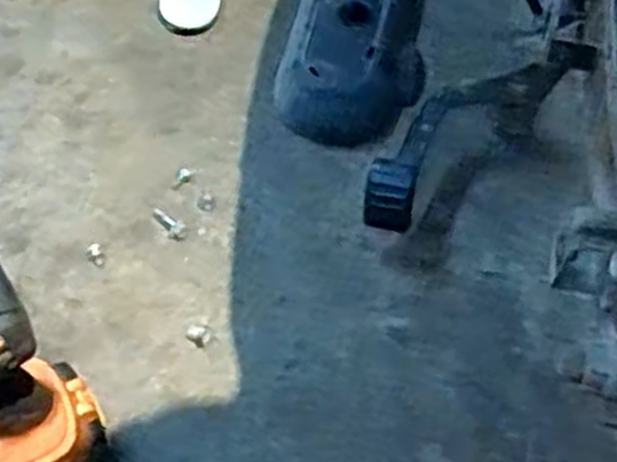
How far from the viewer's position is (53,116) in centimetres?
72.0

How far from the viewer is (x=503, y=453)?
615 mm

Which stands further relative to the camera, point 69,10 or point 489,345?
point 69,10

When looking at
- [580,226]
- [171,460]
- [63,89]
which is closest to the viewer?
[580,226]

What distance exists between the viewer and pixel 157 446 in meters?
0.598

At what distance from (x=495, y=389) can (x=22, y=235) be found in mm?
363

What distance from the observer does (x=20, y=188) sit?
2.261ft

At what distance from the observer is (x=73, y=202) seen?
68.5 centimetres

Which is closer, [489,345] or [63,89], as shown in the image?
[489,345]

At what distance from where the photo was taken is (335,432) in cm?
61.1

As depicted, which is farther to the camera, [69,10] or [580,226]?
[69,10]

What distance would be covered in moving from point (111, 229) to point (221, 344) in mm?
125

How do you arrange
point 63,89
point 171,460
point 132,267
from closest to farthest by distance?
point 171,460
point 132,267
point 63,89

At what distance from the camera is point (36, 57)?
2.451ft

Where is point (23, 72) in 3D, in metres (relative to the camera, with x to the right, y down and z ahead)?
(-0.239, -0.133, 0.737)

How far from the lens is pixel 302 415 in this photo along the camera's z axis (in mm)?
616

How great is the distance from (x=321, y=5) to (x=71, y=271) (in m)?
0.317

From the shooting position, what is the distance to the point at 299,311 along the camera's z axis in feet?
2.159

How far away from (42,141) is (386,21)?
12.06 inches

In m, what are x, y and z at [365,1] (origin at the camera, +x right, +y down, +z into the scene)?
(0.050, -0.201, 0.772)

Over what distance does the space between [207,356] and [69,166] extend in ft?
0.642

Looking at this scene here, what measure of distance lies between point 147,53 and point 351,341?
0.308 m

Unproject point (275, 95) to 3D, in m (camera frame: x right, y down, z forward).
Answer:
(-0.028, -0.113, 0.738)
